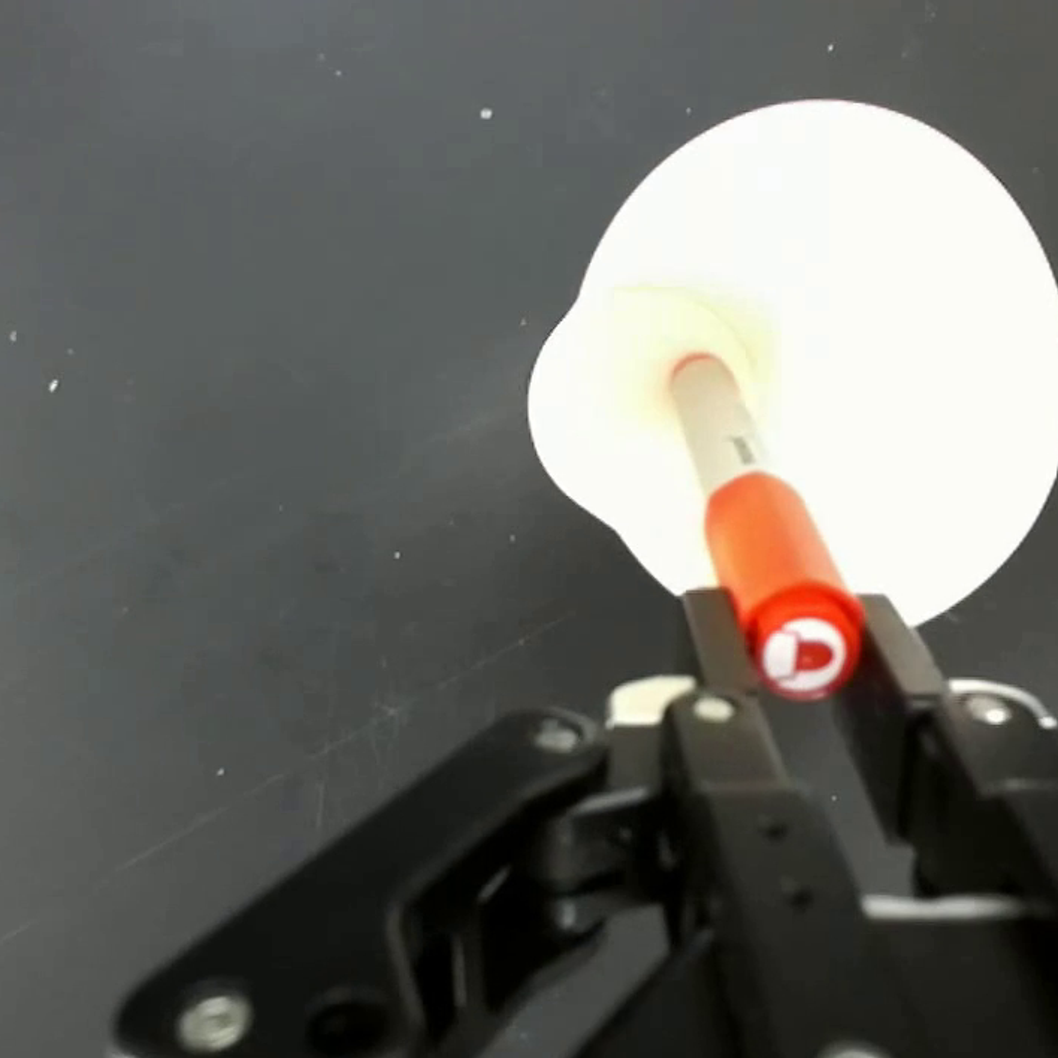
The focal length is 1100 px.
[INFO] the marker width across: 1.6 cm.
